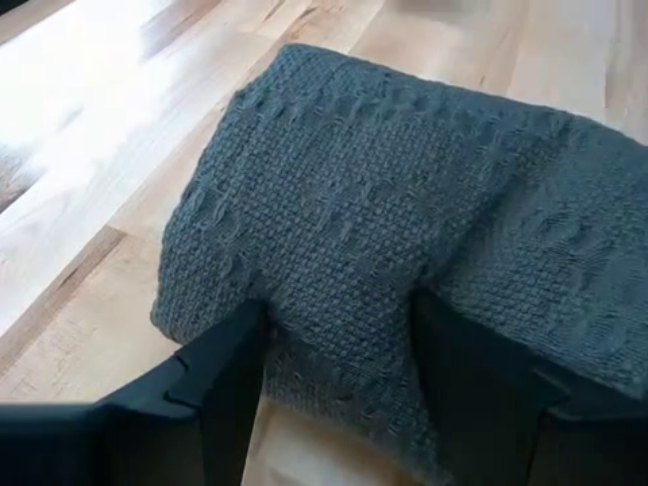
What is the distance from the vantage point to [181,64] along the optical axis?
0.200m

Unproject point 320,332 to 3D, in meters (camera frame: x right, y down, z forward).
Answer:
(-0.001, 0.024, 0.115)

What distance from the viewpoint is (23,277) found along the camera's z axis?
0.131 meters

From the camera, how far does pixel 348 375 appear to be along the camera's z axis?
11.4cm

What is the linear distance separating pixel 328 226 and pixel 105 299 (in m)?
0.071

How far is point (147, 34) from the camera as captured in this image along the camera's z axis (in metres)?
0.215

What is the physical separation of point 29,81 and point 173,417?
0.691 feet

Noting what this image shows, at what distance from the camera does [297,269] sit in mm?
117

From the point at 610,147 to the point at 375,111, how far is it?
0.065m

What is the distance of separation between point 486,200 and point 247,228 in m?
0.065

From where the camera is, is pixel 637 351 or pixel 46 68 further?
pixel 46 68

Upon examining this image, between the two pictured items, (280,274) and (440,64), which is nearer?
(280,274)

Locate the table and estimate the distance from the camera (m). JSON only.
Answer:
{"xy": [31, 162], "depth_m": 0.161}

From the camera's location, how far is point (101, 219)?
144 mm

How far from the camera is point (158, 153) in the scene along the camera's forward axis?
16.5 cm

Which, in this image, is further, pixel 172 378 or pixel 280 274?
pixel 280 274

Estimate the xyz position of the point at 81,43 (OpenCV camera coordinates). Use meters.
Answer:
(-0.121, -0.099, 0.212)

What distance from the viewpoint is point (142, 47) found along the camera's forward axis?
0.208 metres
